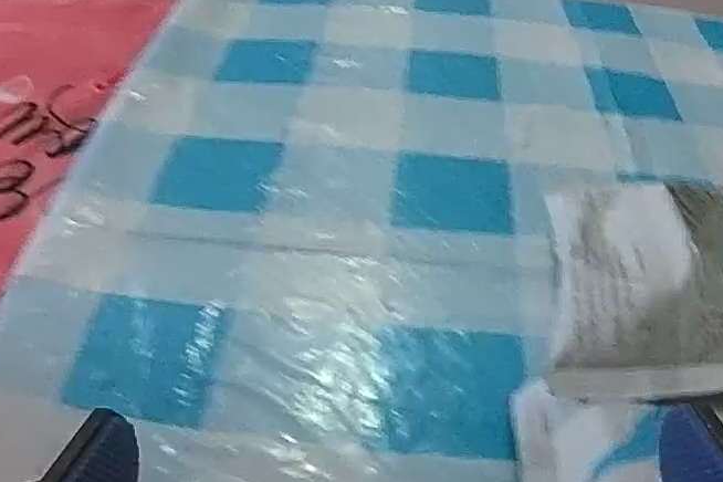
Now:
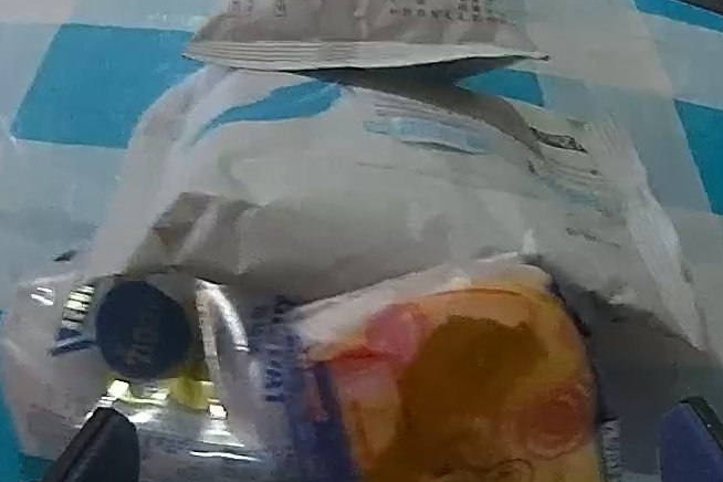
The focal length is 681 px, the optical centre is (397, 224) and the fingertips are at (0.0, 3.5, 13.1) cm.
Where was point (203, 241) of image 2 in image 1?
out of view
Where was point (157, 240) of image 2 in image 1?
out of view
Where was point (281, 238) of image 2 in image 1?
out of view
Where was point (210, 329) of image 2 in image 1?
out of view
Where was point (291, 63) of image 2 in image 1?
[635, 392]
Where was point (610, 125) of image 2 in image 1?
out of view
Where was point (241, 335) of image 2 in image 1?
out of view
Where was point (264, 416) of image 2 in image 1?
out of view
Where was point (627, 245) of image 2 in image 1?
out of view
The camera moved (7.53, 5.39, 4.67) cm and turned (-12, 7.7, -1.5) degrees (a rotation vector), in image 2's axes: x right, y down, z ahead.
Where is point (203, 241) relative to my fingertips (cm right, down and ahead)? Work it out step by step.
Match in image 1: out of view, so can't triangulate
Depth ≈ 13.0 cm
Right of the camera = (x - centre x) × depth / focal length = (203 - 397) × 13.0 / 681 = -3.7 cm
Down from the camera = (y - centre y) × depth / focal length = (241 - 224) × 13.0 / 681 = 0.3 cm
Offset = (right, down, depth) - fingertips = (-3.7, 0.3, 13.0) - (0.0, 3.5, 13.1) = (-3.7, -3.2, -0.1) cm
Between the fingers? no
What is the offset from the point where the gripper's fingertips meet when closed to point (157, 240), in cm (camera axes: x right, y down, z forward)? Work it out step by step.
Match in image 1: out of view, so can't triangulate
Depth ≈ 12.8 cm
Right of the camera ≈ -4.7 cm
Down from the camera ≈ 0.3 cm
Offset = (right, down, depth) - fingertips = (-4.7, 0.3, 12.8) - (0.0, 3.5, 13.1) = (-4.7, -3.2, -0.3) cm
Between the fingers? no
